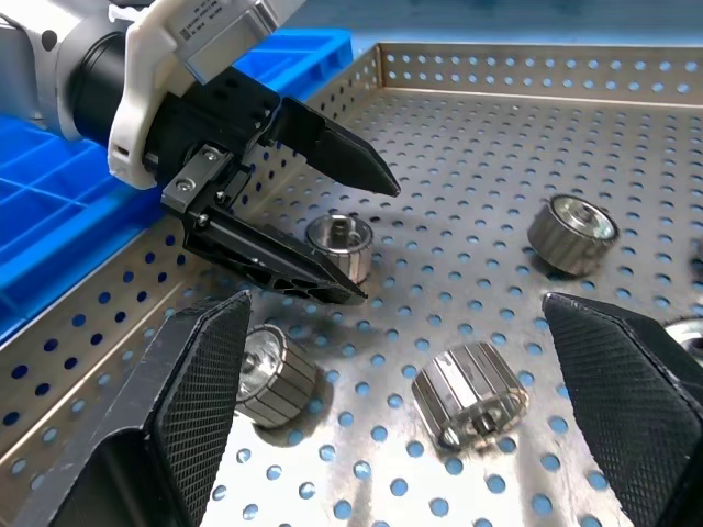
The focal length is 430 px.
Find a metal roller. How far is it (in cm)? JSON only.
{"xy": [572, 233], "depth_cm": 19.5}
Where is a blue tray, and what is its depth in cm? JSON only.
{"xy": [59, 180], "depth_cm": 28.9}
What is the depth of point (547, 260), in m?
0.208
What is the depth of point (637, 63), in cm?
30.1
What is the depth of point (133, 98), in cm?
15.7
